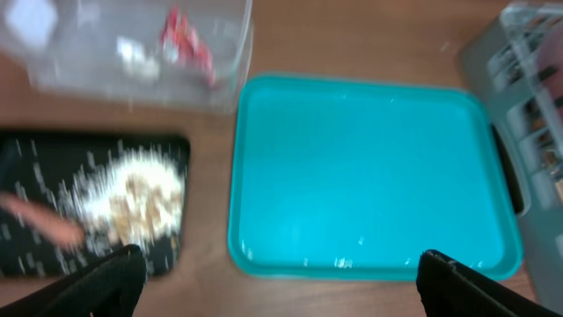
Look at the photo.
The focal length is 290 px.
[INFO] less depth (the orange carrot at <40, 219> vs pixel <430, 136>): The orange carrot at <40, 219>
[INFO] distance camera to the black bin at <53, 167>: 38.5 cm
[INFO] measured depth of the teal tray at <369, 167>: 43.8 cm
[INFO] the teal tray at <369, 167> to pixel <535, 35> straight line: 39.3 cm
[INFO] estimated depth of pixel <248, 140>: 43.2 cm
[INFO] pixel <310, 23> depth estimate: 53.5 cm
